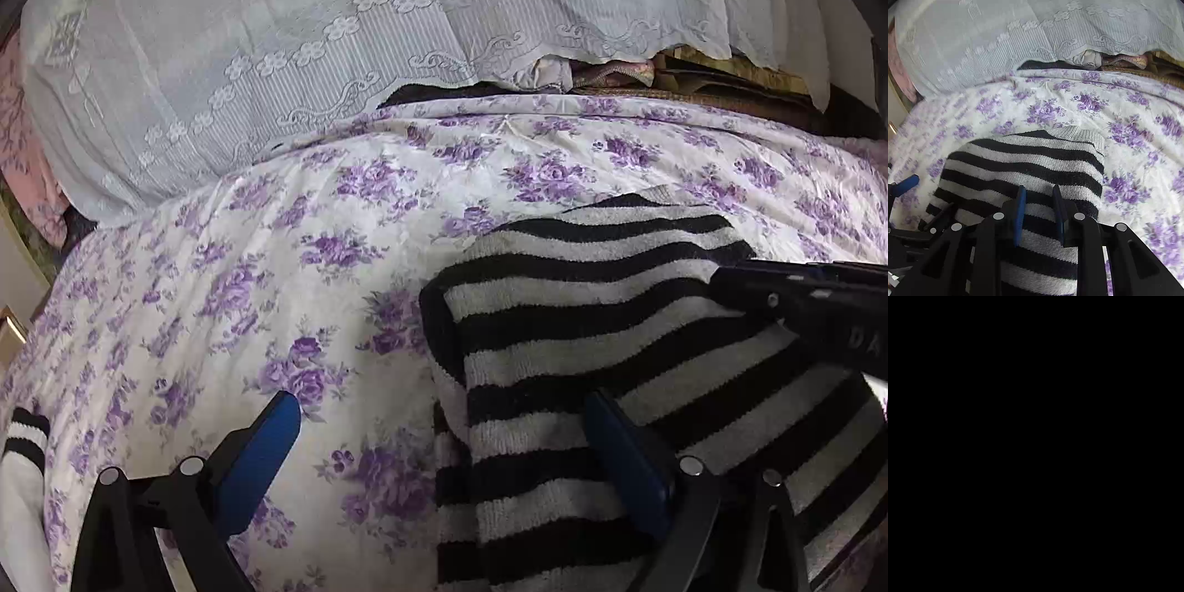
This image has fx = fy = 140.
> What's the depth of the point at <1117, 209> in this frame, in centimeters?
12 cm
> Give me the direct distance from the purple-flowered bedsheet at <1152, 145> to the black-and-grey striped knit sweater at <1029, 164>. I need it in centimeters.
17 cm
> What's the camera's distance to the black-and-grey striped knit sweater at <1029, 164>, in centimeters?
14 cm
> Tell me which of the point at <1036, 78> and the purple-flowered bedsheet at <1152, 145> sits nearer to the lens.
The purple-flowered bedsheet at <1152, 145>
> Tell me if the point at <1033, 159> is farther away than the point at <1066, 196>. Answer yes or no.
Yes
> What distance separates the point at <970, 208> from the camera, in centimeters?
12 cm
